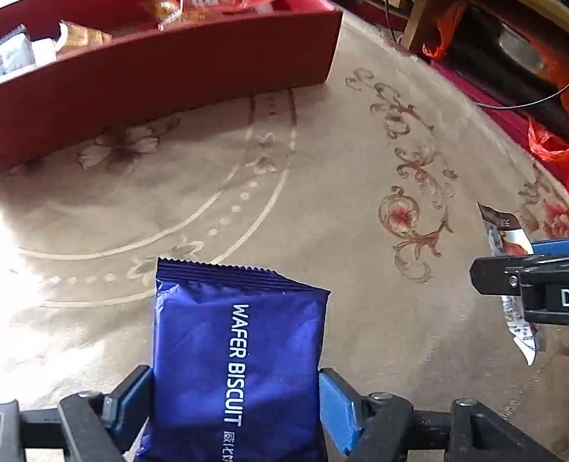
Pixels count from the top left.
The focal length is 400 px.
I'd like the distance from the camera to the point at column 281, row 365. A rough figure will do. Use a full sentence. From the lens, the point at column 281, row 365 is about 141 mm away.
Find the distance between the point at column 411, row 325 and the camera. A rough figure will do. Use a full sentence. Looking through the camera, the point at column 411, row 325 is about 201 mm away.
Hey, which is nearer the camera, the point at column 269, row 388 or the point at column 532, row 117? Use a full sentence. Of the point at column 269, row 388 and the point at column 532, row 117, the camera is closer to the point at column 269, row 388.
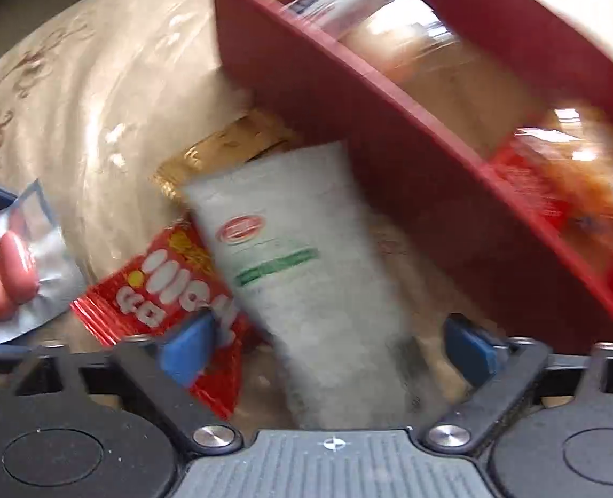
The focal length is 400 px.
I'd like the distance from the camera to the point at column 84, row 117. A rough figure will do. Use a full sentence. From the lens, the point at column 84, row 117 is about 200 mm away.
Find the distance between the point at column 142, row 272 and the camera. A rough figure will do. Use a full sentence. Looking through the camera, the point at column 142, row 272 is about 154 mm away.
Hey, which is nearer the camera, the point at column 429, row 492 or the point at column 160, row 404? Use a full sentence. Of the point at column 429, row 492 and the point at column 160, row 404, the camera is closer to the point at column 429, row 492.
